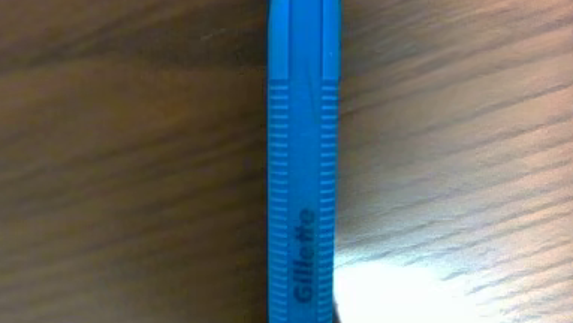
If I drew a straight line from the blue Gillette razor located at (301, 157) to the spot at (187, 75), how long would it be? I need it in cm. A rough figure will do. 2 centimetres.
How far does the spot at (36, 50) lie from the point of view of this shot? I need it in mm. 77 millimetres.
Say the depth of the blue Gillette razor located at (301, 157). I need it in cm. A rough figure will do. 7 centimetres.
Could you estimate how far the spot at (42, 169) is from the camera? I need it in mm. 81 millimetres.
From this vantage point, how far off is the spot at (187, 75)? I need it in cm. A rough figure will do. 8 centimetres.
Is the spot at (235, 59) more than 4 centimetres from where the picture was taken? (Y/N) Y.
